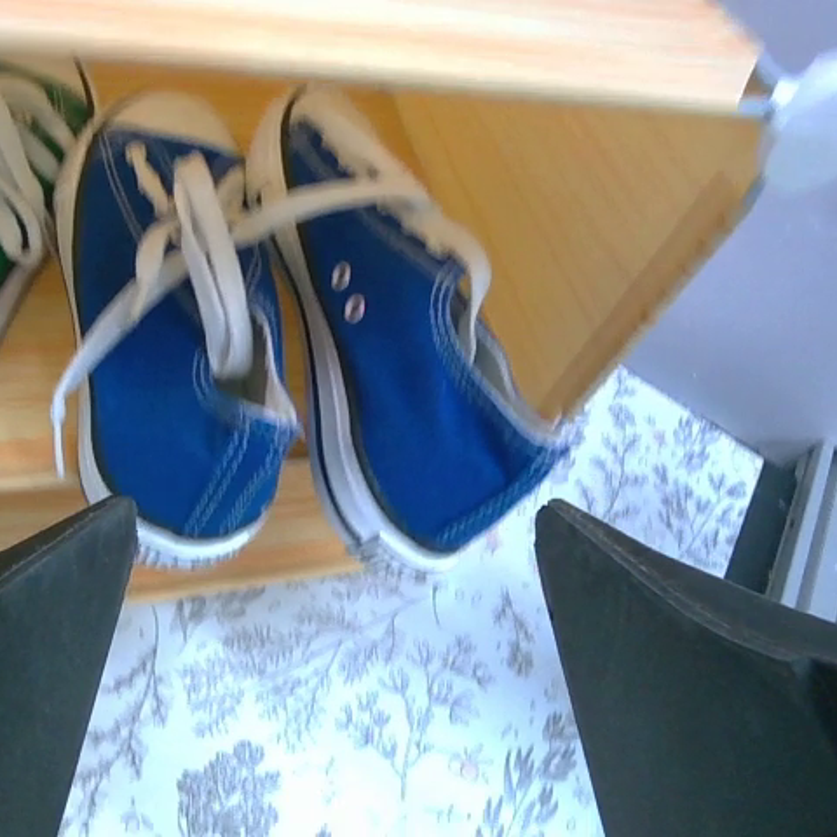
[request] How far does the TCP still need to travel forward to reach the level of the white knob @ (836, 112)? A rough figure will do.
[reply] 9 cm
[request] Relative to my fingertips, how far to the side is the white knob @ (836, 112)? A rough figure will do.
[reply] right by 13 cm
